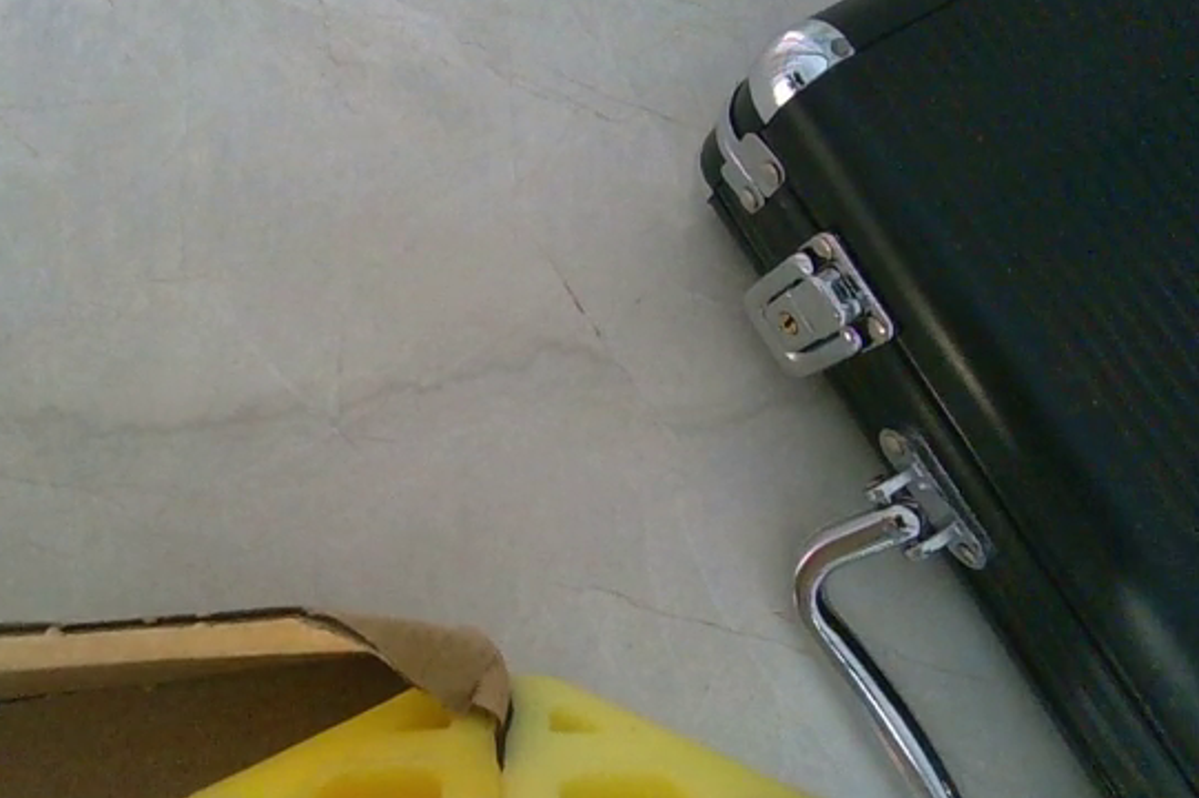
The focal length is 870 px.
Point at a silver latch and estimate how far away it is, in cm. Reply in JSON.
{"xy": [816, 313], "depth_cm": 18.8}
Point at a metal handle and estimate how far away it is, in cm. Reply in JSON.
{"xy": [880, 530], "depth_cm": 19.4}
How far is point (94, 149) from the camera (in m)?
0.225
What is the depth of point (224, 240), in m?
0.223
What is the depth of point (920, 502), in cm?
19.2
